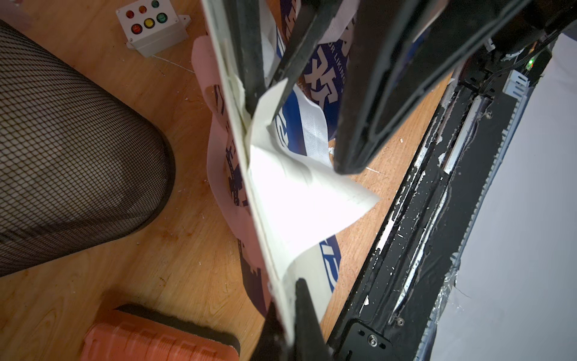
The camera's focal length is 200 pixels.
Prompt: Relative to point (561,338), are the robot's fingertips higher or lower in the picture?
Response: The robot's fingertips are higher in the picture.

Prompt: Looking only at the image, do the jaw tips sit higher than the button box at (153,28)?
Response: No.

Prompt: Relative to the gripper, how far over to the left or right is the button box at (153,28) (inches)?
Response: 8.5in to the left, more or less.

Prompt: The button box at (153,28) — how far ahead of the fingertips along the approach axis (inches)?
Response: It's 12.4in.

